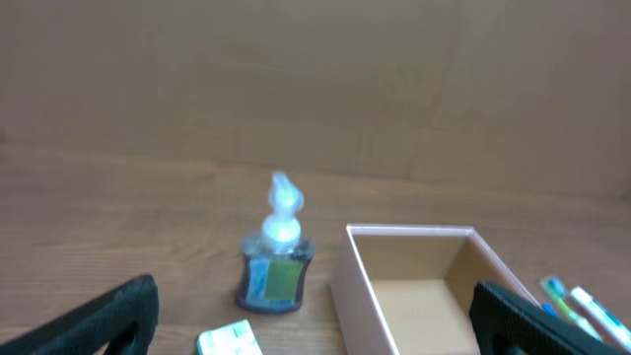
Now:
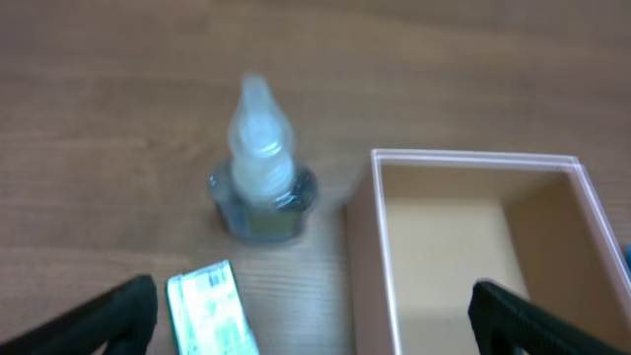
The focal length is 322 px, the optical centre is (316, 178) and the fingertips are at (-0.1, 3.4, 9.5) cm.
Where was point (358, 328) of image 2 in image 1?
out of view
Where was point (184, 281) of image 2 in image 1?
[213, 334]
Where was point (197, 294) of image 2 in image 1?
[225, 343]
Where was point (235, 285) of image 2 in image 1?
[254, 336]
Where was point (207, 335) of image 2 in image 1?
out of view
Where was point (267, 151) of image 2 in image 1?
[290, 205]
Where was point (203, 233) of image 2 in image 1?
[221, 309]
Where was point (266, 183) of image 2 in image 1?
[286, 232]
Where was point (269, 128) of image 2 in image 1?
[291, 194]
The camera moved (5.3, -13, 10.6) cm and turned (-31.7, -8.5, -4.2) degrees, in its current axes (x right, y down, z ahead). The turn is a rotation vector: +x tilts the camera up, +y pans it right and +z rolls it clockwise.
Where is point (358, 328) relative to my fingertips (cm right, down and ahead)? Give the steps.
In image 1: out of view, so can't triangulate
Estimated depth ≈ 28.2 cm
Right of the camera ≈ 3.7 cm
Down from the camera ≈ 13.3 cm
From the fingertips = (right, down, depth) − fingertips = (3.7, 13.3, 28.2) − (-0.1, 3.4, 9.5) = (3.8, 9.9, 18.7) cm
Would the fingertips close on that exact spot? no
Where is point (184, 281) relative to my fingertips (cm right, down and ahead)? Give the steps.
In image 1: (213, 334)
Lens distortion: small
Without the rotation = (213, 334) rotated by (31.7, 8.5, 4.2) degrees = (268, 138)
Parallax in y = 138 − 281 = -143 px
Pixels from centre = 138 − 178 = -40 px
Depth = (focal length × move down − pixels from centre × move ahead) ÷ parallax = (322 × (-13) − (-40) × 10.6) ÷ (-143) = (-4186 − (-424)) ÷ (-143) = -3762 ÷ (-143) = 26.3 cm
Right of the camera = (x − centre x) × depth ÷ focal length = (184 − 316) × 26.3 ÷ 322 = -10.8 cm
Down from the camera = (y − centre y) × depth ÷ focal length = (281 − 178) × 26.3 ÷ 322 = 8.4 cm
From the fingertips = (right, down, depth) − fingertips = (-10.8, 8.4, 26.3) − (-0.1, 3.4, 9.5) = (-10.7, 5.0, 16.8) cm
Would the fingertips close on that exact spot? no
